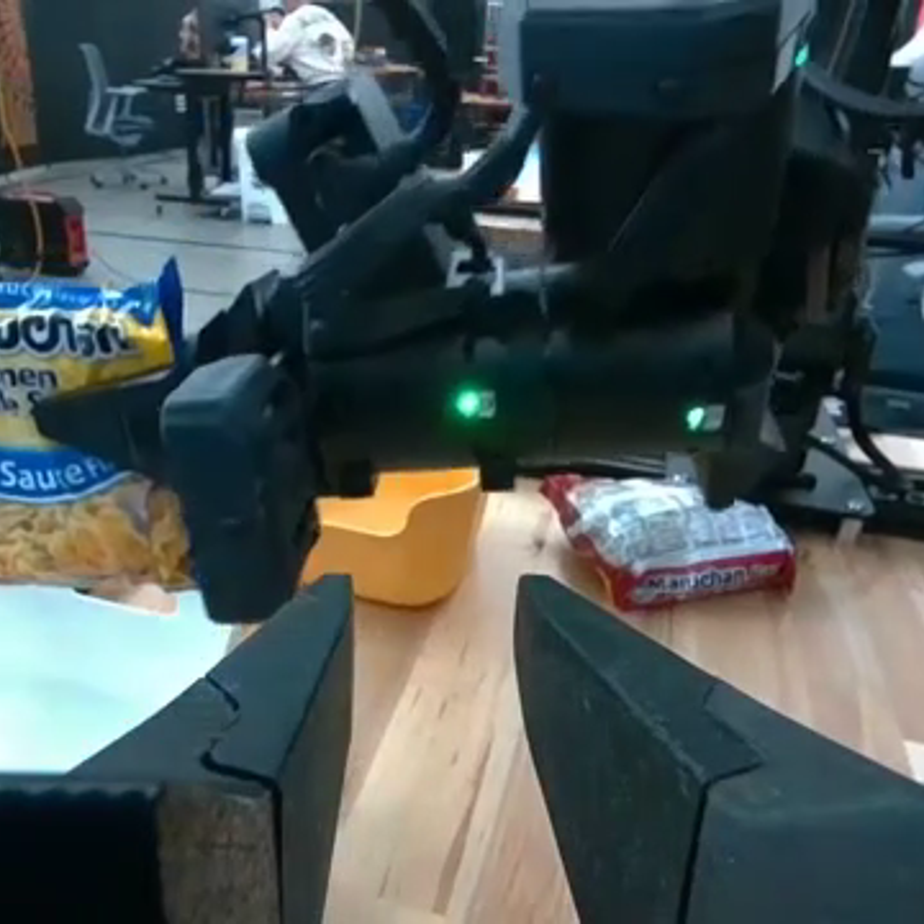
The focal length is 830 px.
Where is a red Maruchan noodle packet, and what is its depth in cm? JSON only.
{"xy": [676, 553], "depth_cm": 46.0}
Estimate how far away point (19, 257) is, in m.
4.233
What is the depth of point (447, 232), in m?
0.211
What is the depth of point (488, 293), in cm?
21.8
